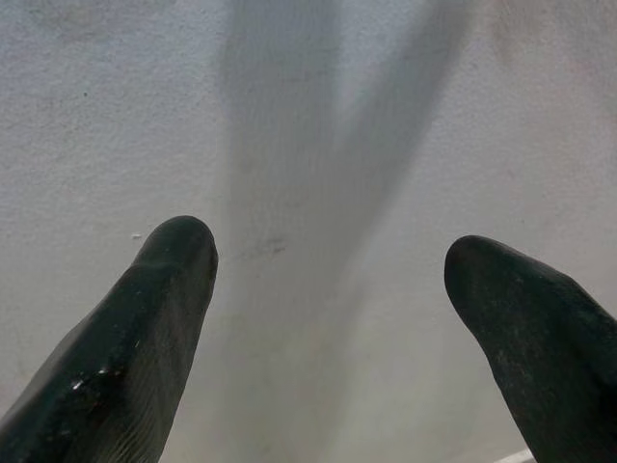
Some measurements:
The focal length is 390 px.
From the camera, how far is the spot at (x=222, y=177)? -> 237 millimetres
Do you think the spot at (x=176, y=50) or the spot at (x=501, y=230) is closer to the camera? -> the spot at (x=176, y=50)
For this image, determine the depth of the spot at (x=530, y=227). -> 346 millimetres
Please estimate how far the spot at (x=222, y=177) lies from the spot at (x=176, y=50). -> 73 millimetres
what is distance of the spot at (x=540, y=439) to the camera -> 71 millimetres
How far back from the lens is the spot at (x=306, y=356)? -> 359 millimetres
